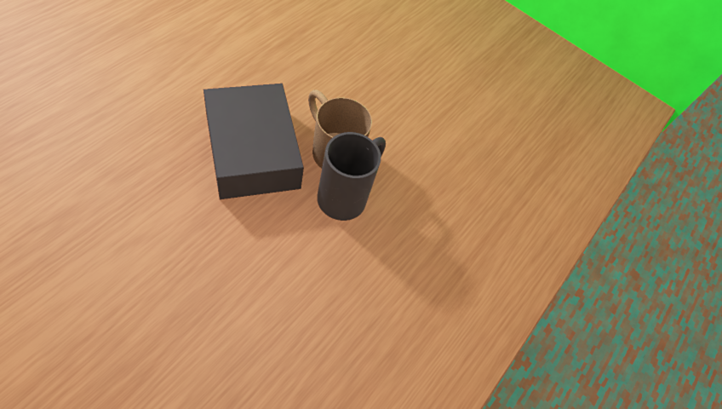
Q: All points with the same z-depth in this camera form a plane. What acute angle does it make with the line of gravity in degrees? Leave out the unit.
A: 57
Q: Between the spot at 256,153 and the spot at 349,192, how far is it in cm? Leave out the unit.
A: 12.8
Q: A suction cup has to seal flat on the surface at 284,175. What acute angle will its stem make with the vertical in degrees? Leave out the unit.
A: 90
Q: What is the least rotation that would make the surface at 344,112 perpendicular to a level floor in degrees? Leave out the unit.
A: 0
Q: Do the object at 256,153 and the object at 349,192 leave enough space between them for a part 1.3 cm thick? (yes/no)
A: Yes.
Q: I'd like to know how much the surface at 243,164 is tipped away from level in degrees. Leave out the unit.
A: 0
